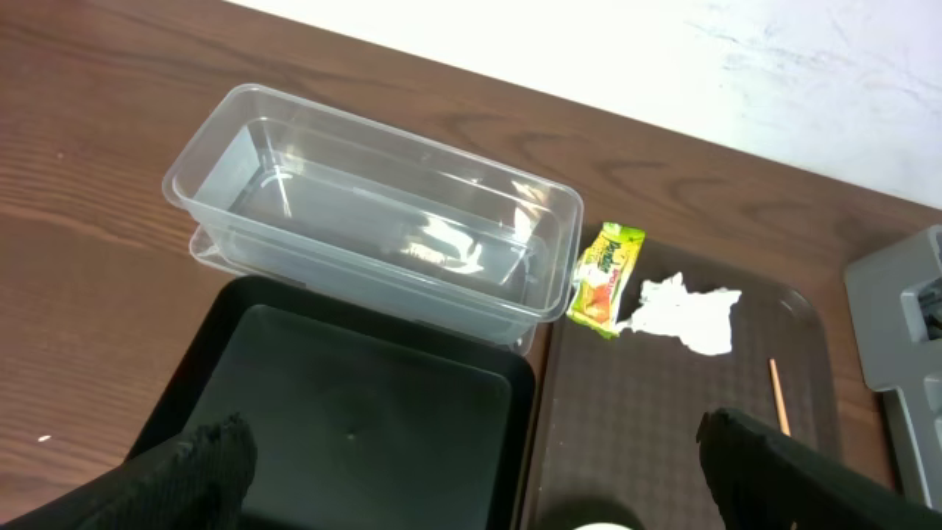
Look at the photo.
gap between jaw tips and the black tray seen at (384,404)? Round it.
33 cm.
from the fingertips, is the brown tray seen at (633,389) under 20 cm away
No.
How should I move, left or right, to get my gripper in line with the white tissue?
Right.
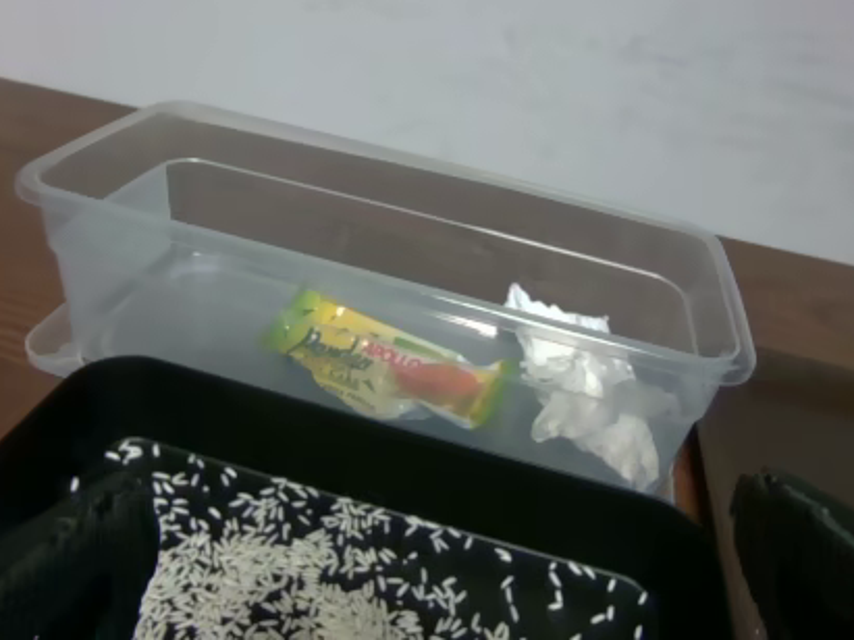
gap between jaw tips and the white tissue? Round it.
18 cm.
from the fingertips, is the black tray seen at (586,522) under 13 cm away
No.
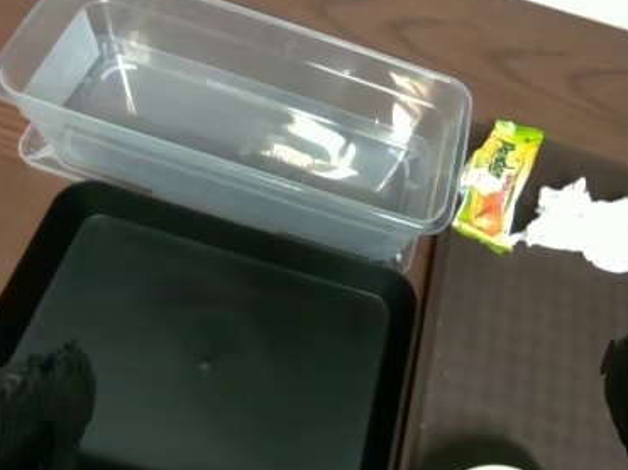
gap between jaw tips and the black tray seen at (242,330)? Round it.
33 cm.
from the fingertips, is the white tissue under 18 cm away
No.
